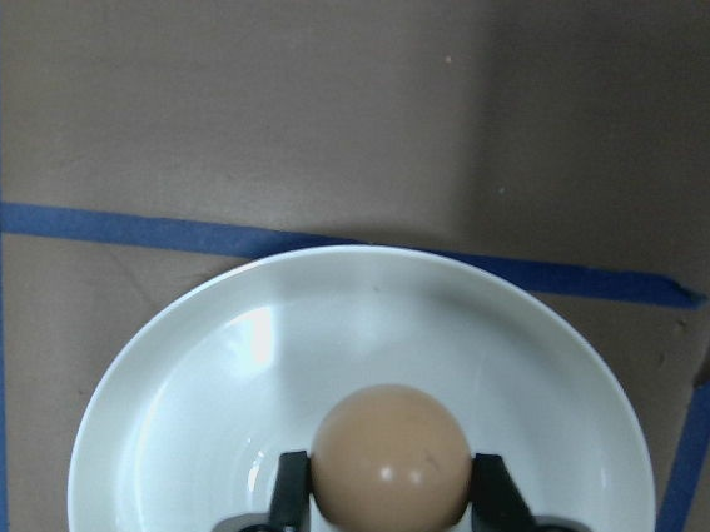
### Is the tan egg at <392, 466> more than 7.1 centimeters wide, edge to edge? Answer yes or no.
no

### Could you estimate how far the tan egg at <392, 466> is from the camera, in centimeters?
13.0 centimeters

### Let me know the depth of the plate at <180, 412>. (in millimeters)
193 millimeters

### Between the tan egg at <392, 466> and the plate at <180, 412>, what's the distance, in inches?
3.5 inches

